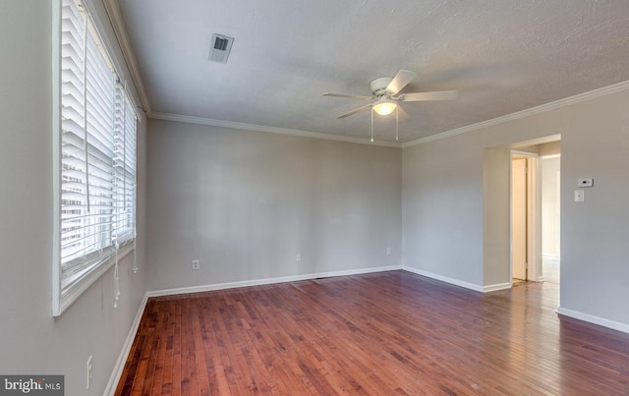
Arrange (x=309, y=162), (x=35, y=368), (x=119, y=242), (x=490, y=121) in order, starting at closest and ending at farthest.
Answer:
(x=35, y=368), (x=119, y=242), (x=490, y=121), (x=309, y=162)

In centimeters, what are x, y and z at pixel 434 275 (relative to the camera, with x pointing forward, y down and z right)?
(495, 131, 203)

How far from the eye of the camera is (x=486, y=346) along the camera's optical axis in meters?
2.56

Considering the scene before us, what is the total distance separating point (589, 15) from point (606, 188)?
203 cm

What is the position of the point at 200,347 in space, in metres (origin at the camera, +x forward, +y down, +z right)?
(2.52, 1.28, -0.97)

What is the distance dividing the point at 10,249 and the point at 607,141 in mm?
4483

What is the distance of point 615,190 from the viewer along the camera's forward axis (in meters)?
2.95

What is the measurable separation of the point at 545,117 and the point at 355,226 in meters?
3.07

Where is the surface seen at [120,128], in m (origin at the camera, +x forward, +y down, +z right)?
(2.18, -0.52, -1.44)

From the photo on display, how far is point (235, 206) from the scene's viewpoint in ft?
14.2

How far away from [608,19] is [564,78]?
983 mm

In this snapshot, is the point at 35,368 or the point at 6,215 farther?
the point at 35,368

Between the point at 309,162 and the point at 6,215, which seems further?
the point at 309,162

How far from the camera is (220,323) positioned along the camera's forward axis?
301 centimetres

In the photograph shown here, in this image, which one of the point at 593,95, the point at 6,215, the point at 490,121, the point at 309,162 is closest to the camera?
the point at 6,215

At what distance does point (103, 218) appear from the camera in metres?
1.87

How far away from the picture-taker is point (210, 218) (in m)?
4.18

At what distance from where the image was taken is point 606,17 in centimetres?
185

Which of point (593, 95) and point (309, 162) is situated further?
point (309, 162)

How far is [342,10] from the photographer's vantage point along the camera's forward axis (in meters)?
1.82

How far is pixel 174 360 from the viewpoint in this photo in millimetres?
2301

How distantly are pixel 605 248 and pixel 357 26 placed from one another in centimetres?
334

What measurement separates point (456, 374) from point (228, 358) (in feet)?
5.68
